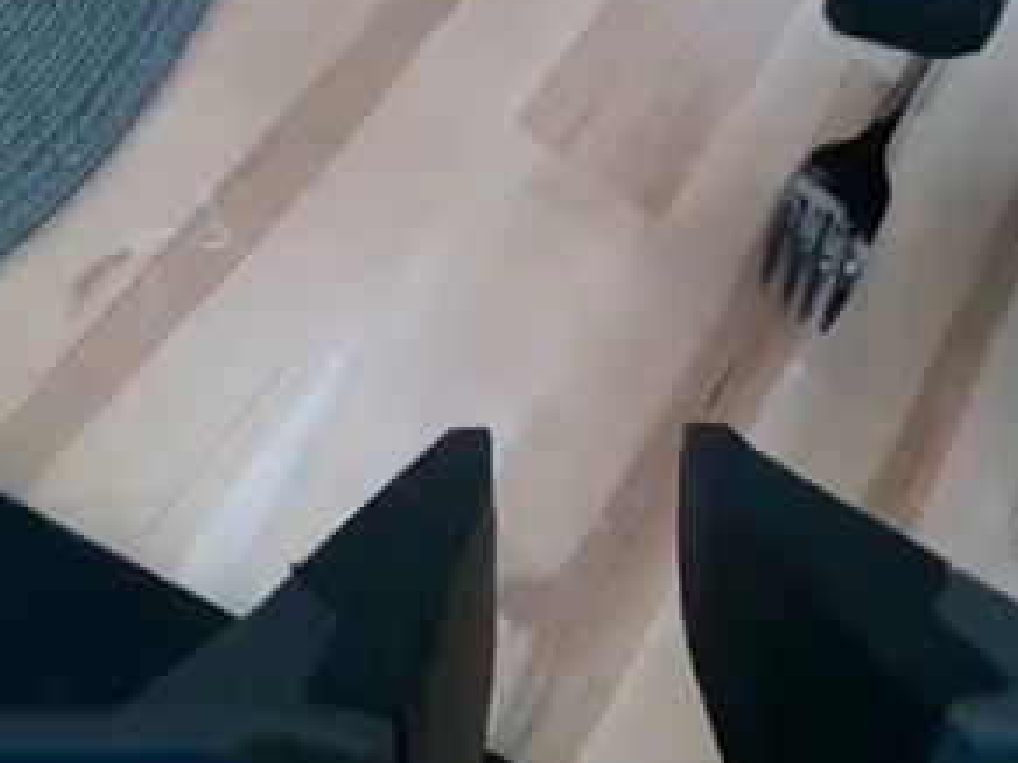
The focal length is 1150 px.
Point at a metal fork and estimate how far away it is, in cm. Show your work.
Location: (830, 211)
Opposite edges: (798, 167), (887, 199)
Apparent size = √((887 − 798)² + (199 − 167)²) = 95 px
Actual size ≈ 2.4 cm
Depth = focal length × actual size ÷ apparent size = 1150 × 2.4 ÷ 95 = 29.1 cm
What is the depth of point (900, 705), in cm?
6.2
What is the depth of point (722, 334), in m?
0.27
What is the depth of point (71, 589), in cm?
20.7
